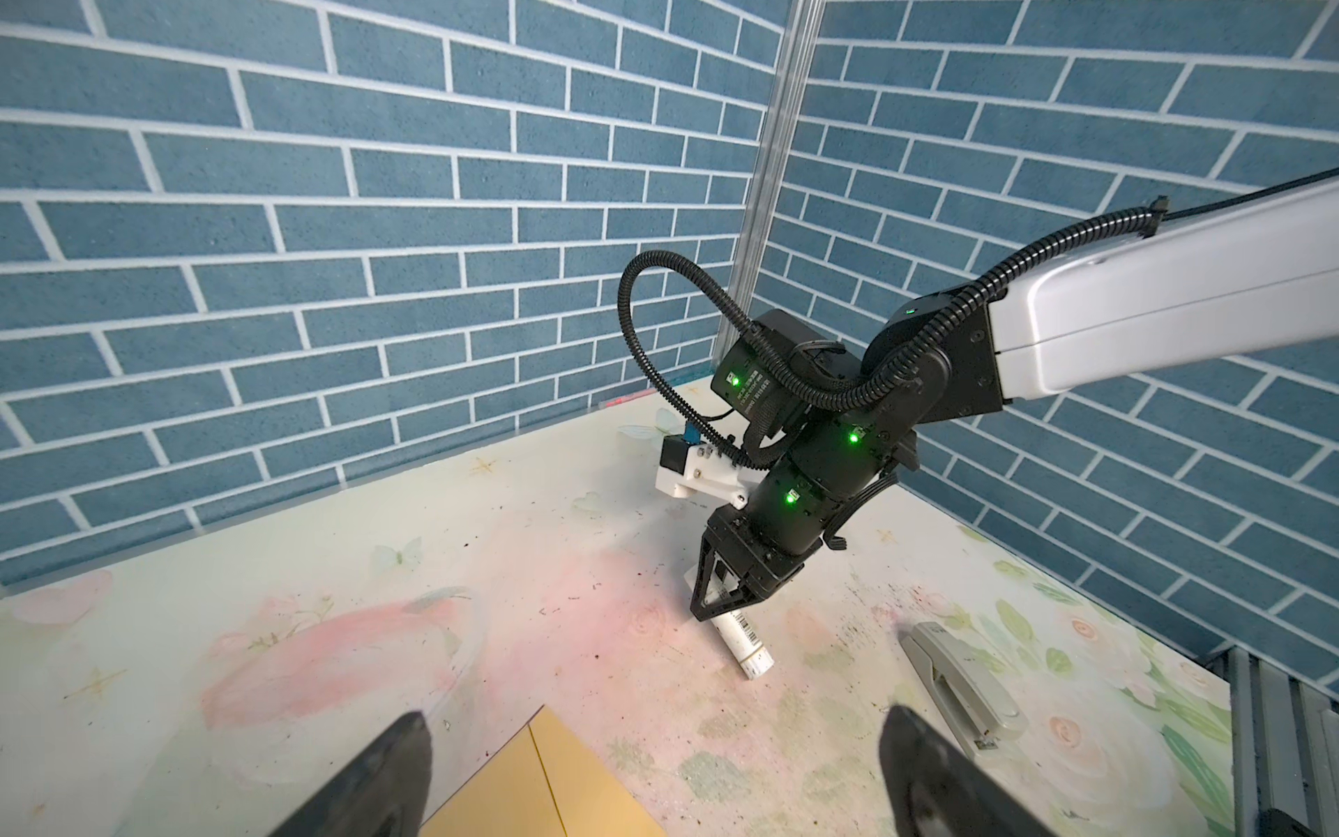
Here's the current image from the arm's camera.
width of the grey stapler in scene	5cm
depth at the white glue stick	40cm
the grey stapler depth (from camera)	37cm
